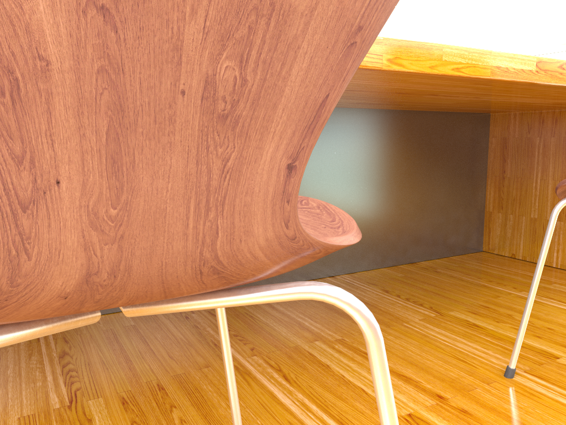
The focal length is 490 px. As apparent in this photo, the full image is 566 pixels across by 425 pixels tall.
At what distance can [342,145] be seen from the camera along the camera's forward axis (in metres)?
1.60

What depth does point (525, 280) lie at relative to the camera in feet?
5.26

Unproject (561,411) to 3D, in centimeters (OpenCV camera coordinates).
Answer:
(47, 34, 83)

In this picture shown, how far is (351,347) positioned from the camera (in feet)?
3.57

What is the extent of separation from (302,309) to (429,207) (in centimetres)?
76

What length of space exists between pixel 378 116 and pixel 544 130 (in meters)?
0.62

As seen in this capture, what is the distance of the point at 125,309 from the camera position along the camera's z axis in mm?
322

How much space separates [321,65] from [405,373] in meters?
0.83

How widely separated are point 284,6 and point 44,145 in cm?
13

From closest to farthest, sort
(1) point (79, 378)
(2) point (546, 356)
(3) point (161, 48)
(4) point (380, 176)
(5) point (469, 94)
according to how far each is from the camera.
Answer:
(3) point (161, 48) → (1) point (79, 378) → (2) point (546, 356) → (5) point (469, 94) → (4) point (380, 176)

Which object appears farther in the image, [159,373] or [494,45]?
[494,45]

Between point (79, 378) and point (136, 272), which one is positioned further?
point (79, 378)

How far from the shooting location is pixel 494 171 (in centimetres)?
194

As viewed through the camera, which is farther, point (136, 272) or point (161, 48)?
point (136, 272)

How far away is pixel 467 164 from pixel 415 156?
0.28 metres

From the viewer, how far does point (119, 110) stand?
0.71 feet

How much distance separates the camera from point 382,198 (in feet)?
5.64

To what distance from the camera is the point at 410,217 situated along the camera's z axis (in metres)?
1.79

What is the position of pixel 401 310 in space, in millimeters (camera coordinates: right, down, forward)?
(319, 264, 1325)

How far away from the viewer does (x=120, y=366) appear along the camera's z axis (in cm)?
100

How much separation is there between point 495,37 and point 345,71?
437 inches

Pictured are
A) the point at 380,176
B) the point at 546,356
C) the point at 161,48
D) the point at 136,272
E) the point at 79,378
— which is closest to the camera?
the point at 161,48

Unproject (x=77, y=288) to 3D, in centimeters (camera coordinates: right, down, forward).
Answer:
(-10, 4, 24)
